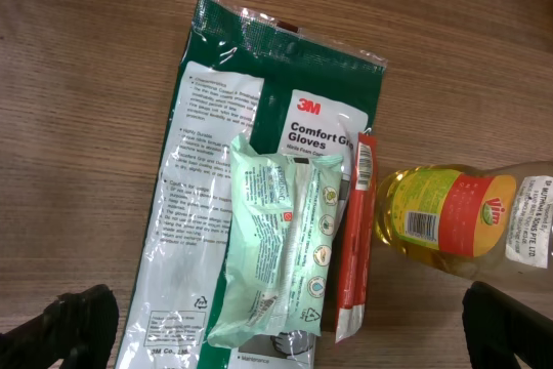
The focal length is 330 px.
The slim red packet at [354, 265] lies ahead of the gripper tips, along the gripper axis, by 4.4 inches.
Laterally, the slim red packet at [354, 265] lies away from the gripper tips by 1.8 inches to the right.
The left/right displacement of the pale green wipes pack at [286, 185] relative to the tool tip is 0.1 inches to the left.
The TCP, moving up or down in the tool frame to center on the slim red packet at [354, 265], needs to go 3.1 inches down.
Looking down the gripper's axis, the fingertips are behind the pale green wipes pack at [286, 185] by 4.1 inches.
